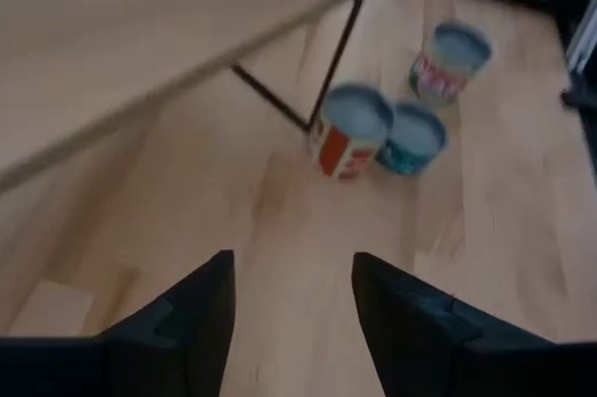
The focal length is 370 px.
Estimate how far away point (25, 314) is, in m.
0.24
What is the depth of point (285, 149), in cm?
34.4
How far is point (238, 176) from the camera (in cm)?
32.2
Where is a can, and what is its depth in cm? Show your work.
Position in the image: (352, 125)
Endpoints: (331, 177), (368, 86)
Apparent size = √((368 - 331)² + (177 - 86)²) = 98 px
Real size ≈ 8.5 cm
Depth = focal length · real size / apparent size = 370 · 8.5 / 98 = 32.1 cm
